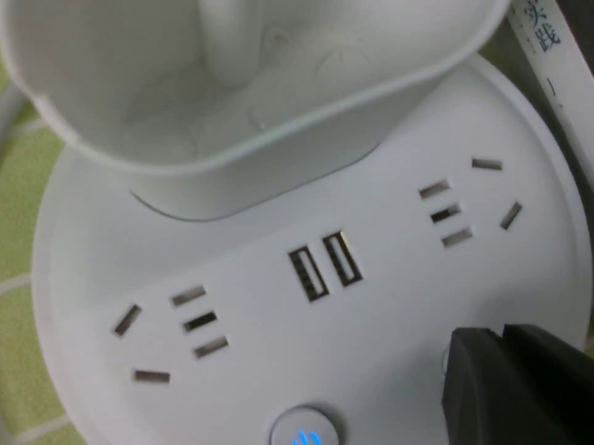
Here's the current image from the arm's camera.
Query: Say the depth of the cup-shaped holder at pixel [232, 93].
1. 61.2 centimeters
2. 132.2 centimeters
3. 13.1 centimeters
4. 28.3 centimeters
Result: 3. 13.1 centimeters
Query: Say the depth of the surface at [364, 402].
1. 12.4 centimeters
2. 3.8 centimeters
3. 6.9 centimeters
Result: 1. 12.4 centimeters
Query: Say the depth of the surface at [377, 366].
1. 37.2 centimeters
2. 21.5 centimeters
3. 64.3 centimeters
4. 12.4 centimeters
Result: 4. 12.4 centimeters
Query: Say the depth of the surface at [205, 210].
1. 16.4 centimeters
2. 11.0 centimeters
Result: 2. 11.0 centimeters
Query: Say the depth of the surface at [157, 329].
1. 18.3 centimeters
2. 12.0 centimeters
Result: 2. 12.0 centimeters
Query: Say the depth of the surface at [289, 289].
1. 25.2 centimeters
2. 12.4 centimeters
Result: 2. 12.4 centimeters
